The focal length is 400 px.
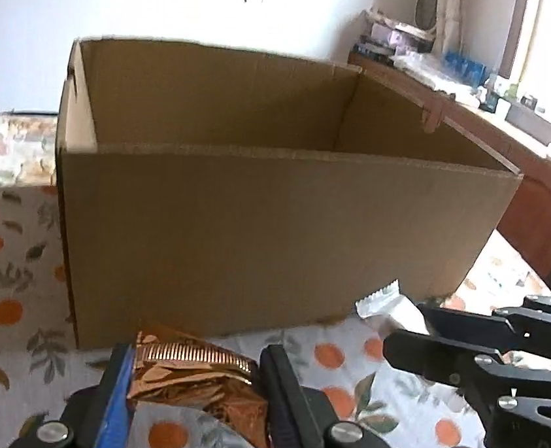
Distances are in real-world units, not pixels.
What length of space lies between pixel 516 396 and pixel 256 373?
0.095 meters

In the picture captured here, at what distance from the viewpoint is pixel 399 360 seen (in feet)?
0.531

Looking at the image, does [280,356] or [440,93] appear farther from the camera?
[440,93]

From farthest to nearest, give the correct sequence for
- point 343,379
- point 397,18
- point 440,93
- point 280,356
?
1. point 397,18
2. point 440,93
3. point 343,379
4. point 280,356

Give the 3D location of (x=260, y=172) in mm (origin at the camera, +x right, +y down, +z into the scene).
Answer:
(-6, -21, 161)

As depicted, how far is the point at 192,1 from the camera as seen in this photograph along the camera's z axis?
1.674m

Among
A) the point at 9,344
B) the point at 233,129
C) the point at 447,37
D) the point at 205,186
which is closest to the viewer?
the point at 205,186

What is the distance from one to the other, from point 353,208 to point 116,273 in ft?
0.384

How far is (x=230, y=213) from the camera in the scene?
168 mm

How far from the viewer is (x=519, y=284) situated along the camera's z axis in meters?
0.380

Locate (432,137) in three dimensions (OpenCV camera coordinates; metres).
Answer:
(0.145, -0.080, 0.342)

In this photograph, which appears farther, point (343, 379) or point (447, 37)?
point (447, 37)

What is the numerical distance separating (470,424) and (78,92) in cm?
32.9

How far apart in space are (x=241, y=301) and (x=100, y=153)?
0.375 feet

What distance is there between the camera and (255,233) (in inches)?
7.17

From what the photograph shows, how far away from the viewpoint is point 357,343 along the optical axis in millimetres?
254

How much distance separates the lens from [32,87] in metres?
1.577

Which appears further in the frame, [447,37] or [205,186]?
[447,37]

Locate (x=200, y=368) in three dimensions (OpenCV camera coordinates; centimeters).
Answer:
(-2.1, 4.2, 10.9)

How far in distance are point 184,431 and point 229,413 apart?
8.2cm

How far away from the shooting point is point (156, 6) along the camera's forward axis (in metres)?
1.622

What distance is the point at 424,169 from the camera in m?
0.201
